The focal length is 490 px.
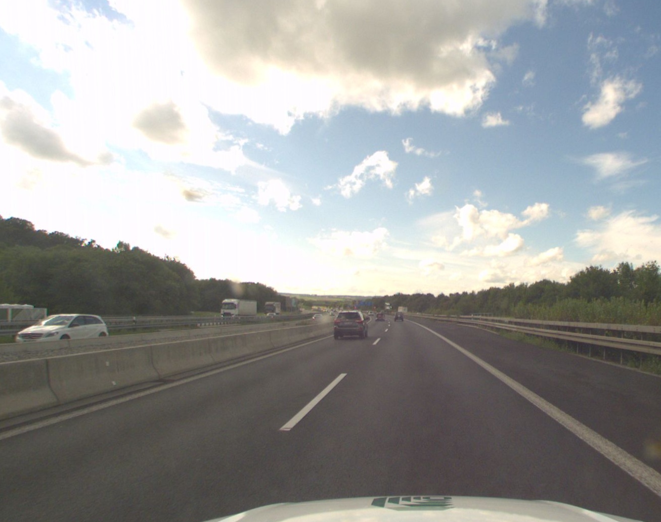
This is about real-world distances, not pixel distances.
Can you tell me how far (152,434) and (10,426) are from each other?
2.38 metres

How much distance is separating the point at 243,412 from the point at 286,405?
0.75 m

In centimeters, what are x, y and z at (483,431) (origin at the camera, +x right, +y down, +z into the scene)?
(194, 211, 579)

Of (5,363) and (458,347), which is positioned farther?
(458,347)

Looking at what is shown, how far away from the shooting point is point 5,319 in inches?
1407

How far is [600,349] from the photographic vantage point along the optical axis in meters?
15.8

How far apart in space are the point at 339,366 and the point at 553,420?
860 cm

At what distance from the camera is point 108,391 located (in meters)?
10.7

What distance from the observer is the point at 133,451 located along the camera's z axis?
5.77 m

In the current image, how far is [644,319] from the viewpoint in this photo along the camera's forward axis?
44.0ft

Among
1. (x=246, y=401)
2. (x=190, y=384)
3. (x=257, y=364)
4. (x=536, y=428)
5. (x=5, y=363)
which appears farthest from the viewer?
(x=257, y=364)

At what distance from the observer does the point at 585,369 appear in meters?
11.4

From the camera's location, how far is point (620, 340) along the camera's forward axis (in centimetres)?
1344

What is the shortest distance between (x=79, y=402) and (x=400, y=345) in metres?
15.1

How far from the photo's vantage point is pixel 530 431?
570cm

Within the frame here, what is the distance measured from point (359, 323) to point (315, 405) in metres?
19.9

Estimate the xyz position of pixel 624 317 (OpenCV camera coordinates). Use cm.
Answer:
(937, 173, 1428)

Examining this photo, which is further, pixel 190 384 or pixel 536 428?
pixel 190 384

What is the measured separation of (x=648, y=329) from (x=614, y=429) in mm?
8435

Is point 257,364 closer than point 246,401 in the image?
No

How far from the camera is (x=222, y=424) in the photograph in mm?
7082

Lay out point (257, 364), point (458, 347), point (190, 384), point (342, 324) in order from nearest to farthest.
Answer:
point (190, 384)
point (257, 364)
point (458, 347)
point (342, 324)

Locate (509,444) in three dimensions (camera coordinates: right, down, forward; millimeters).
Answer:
(2027, 2038, 5127)
